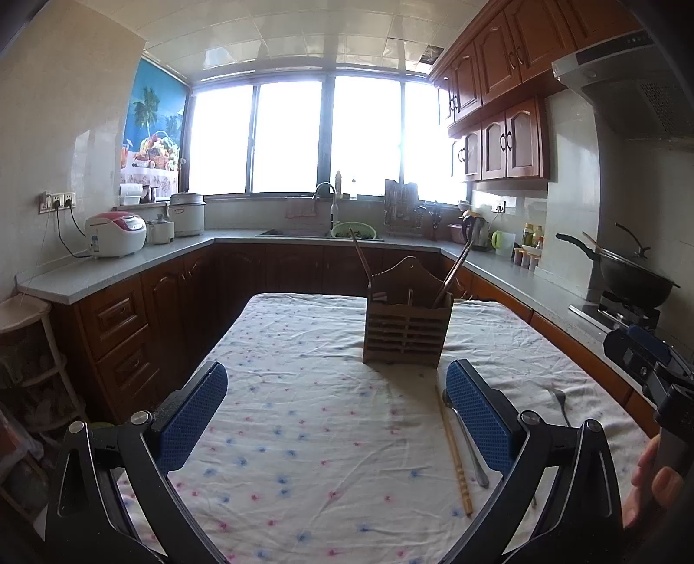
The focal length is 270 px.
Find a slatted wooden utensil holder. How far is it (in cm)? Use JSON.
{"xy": [407, 331], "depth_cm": 43.6}
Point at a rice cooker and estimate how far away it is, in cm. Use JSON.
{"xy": [115, 233], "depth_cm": 89.1}
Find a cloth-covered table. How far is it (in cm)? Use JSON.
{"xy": [304, 417], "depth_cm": 32.5}
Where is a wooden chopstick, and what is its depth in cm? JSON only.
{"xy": [453, 451], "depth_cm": 25.8}
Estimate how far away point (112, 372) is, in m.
0.695
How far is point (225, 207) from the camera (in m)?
2.080
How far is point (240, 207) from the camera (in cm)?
207.0
